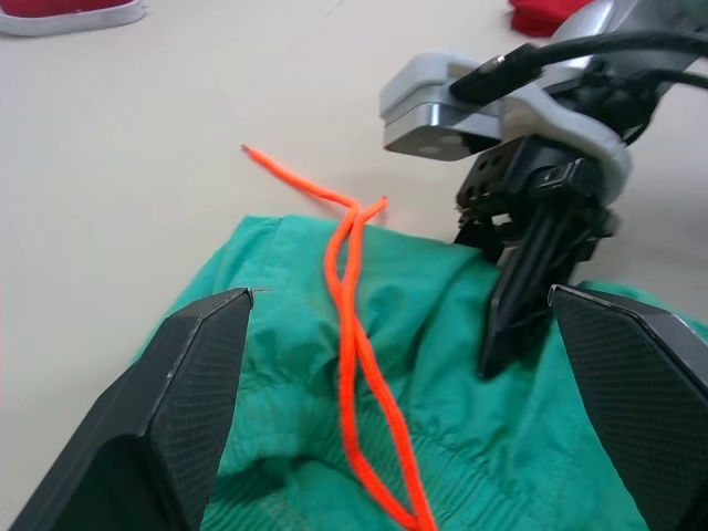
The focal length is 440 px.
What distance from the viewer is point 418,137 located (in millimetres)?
181

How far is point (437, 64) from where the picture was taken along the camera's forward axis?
6.53 inches

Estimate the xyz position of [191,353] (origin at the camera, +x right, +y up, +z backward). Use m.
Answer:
(-0.026, -0.014, -0.068)

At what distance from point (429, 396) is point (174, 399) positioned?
0.122 m

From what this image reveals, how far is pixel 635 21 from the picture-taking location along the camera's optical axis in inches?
7.99

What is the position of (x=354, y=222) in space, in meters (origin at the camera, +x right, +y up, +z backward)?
(0.000, 0.022, -0.230)

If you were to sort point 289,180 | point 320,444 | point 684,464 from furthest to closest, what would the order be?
point 289,180, point 320,444, point 684,464

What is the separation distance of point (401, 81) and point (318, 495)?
16.3cm

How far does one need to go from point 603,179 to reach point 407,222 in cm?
9.9

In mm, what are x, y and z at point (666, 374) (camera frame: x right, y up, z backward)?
(47, -17, -64)

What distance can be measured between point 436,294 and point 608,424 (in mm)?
106

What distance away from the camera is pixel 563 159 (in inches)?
7.34

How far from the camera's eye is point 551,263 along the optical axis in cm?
18.2

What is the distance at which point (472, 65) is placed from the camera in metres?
0.166

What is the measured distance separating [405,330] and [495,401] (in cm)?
4.3

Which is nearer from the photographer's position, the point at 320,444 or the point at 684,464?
the point at 684,464

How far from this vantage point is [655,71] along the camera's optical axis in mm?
189

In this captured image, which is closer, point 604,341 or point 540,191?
point 604,341

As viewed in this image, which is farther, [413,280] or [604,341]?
[413,280]

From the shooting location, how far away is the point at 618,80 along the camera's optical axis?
0.625 feet

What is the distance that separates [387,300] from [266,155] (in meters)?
0.170

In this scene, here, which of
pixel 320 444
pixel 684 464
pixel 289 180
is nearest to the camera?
pixel 684 464

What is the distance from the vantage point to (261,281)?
20.0 centimetres
